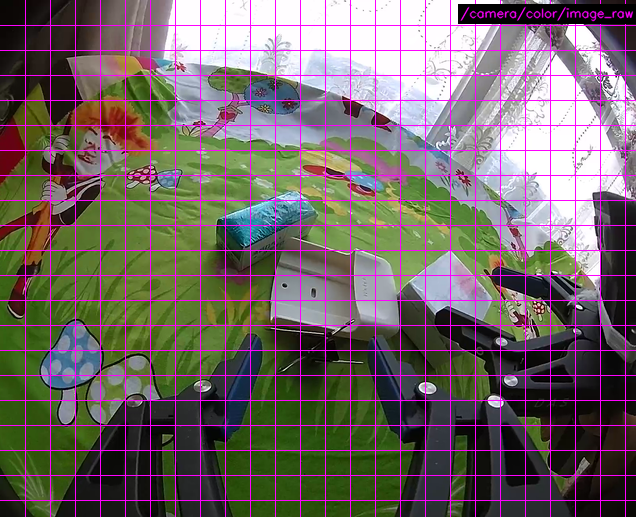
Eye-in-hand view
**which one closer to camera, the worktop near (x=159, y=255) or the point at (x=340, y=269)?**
Pretty sure it's the worktop near (x=159, y=255).

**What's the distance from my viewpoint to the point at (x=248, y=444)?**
Close to 0.101 meters.

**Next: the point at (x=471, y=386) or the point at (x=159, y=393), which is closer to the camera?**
The point at (x=159, y=393), I think.

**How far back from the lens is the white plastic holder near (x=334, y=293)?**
0.173 meters or so.

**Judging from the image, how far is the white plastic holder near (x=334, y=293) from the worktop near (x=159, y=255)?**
It comes to 0.127 meters.

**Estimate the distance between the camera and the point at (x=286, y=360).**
0.136 meters from the camera.

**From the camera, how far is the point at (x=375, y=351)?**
Its depth is about 0.100 meters.

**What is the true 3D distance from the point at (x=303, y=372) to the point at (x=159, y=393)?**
About 0.083 meters, straight-line.

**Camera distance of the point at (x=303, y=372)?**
It's 0.135 meters away.

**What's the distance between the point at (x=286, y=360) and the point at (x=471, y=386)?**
Close to 0.161 meters.

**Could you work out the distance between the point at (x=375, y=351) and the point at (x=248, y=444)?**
~0.081 meters

